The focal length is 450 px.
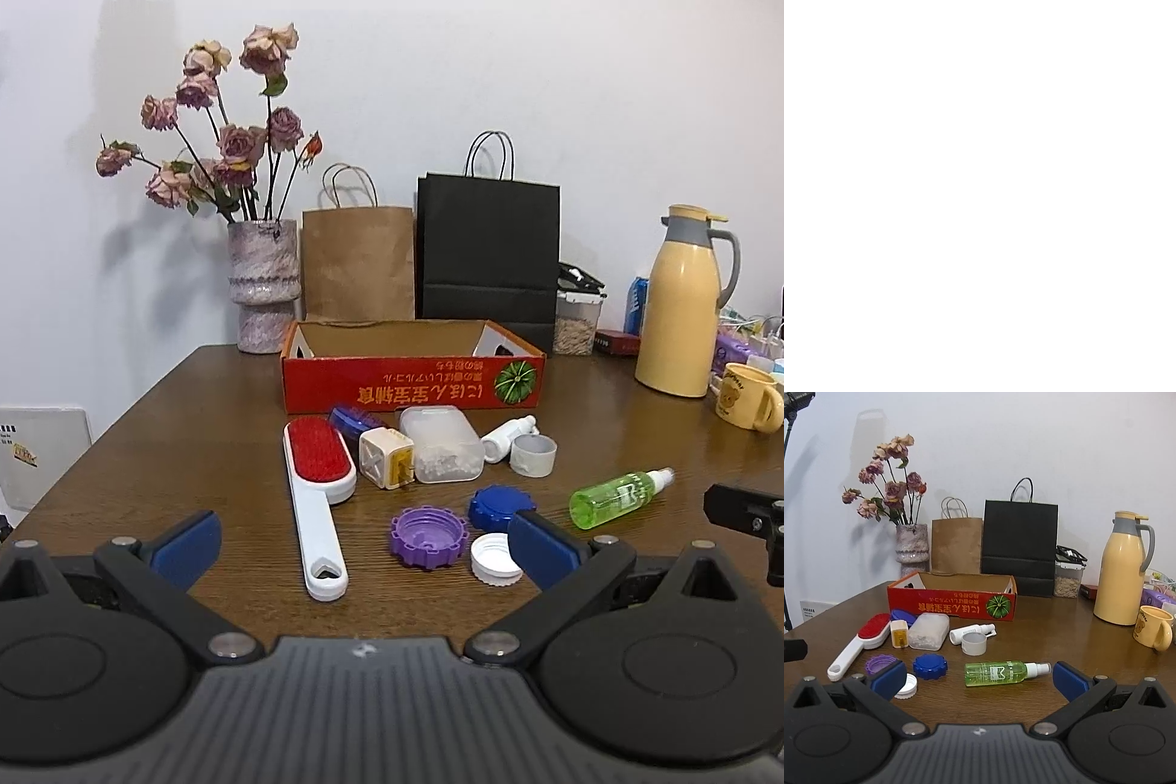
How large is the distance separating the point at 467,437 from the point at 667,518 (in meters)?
0.21

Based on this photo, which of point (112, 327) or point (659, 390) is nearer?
point (659, 390)

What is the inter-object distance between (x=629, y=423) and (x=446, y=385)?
260mm

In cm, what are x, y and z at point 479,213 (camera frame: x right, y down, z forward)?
(15.9, -32.1, 75.3)

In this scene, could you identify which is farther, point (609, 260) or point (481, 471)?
point (609, 260)

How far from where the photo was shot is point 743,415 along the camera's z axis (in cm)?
52.7

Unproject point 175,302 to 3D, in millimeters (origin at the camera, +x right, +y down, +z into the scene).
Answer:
(-460, -194, 866)

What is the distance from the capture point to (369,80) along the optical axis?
74.6cm

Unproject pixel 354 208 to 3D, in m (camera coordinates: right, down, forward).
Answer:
(-0.066, -0.343, 0.790)

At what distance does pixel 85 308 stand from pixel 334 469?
846mm

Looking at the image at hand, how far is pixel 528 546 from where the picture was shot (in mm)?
125

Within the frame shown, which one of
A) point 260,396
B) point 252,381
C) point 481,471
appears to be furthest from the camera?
point 252,381

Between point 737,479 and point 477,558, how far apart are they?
0.36m

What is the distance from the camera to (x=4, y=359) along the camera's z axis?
85.3 cm

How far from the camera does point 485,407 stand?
0.58 metres

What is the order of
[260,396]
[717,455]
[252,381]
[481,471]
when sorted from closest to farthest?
[481,471], [717,455], [260,396], [252,381]

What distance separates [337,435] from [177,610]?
364 millimetres

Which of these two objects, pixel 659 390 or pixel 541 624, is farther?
pixel 659 390

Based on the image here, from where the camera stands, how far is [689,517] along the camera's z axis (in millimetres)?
342

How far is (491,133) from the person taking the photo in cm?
78.3

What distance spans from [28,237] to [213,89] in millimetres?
648

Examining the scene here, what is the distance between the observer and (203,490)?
0.38 m

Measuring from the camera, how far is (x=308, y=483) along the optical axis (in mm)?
354
